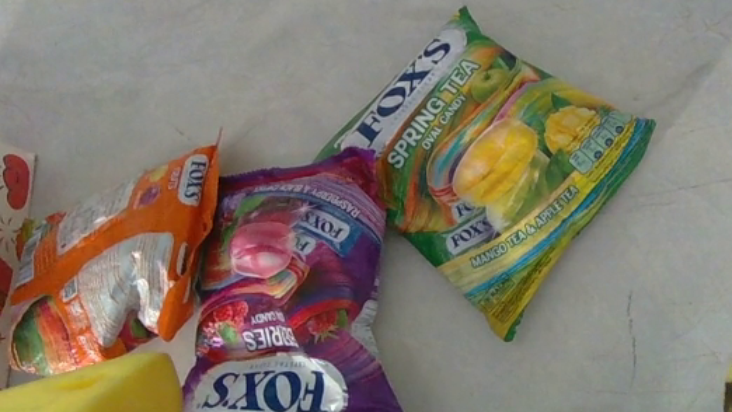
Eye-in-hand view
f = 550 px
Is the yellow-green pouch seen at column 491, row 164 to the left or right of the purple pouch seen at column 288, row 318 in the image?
Right.
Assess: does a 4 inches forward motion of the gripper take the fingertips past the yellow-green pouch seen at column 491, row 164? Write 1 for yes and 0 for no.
0
